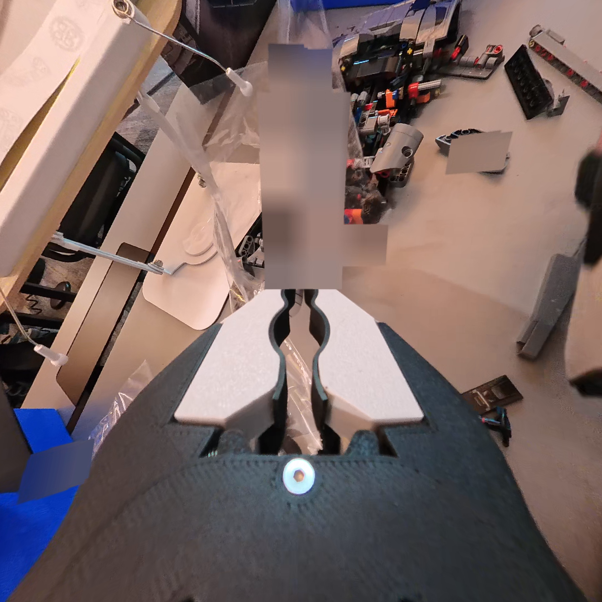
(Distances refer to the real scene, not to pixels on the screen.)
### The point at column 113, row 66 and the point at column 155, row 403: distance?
23.7 centimetres

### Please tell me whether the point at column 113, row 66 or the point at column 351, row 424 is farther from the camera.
The point at column 113, row 66

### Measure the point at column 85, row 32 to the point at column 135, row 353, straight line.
31.9 centimetres

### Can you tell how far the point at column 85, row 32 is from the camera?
16.8 centimetres

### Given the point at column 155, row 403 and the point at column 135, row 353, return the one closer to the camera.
The point at column 155, row 403

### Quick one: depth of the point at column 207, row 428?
6.2 centimetres

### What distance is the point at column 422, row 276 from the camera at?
21.1 centimetres

